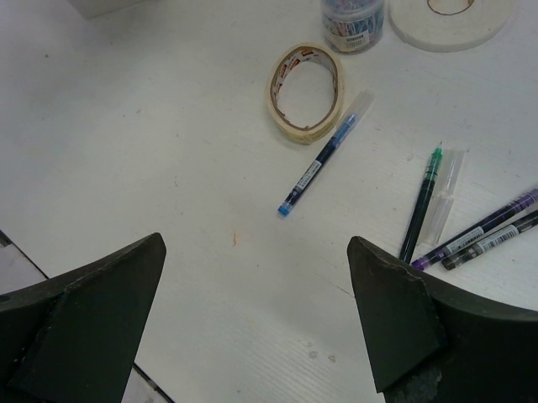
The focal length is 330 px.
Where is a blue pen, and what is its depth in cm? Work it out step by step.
Location: (363, 101)
Opposite edges: (281, 214), (369, 92)
Apparent span = √((369 − 281)² + (214 − 92)²) = 150 px
Actual span ≈ 14.4 cm
Distance = focal length × actual span ÷ apparent span = 330 × 14.4 ÷ 150 = 31.7 cm
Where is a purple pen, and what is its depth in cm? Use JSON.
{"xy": [527, 199], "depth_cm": 25.0}
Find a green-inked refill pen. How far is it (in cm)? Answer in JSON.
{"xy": [426, 191], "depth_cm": 27.0}
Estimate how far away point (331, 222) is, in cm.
28.9
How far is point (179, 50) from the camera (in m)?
0.395
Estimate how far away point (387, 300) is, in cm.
10.2
